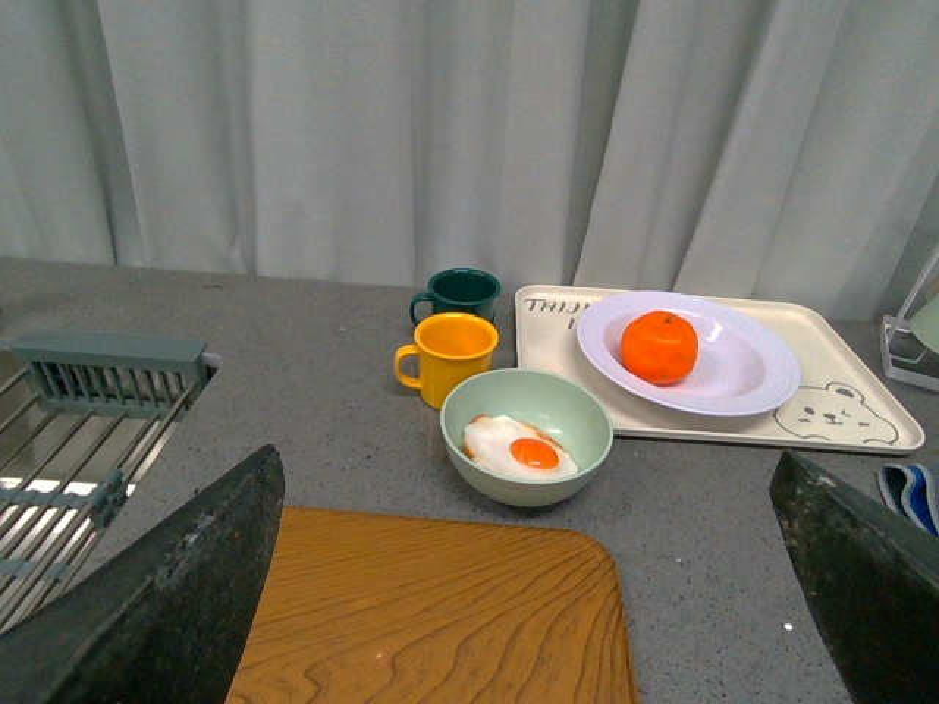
vertically in the picture, does the orange at (x=660, y=341) go down or up to reach the wooden board at (x=396, y=609)?
down
Is the orange at (x=660, y=341) narrow enough for the fingers, given they open to 0.06 metres? (yes/no)
no
Which way, left or right, should the wooden board at (x=396, y=609) be dragged across the image to reach the orange at (x=660, y=341)?
right
Relative position in the image: is the wooden board at (x=396, y=609) right or left of the plate at (x=744, y=374)?
left
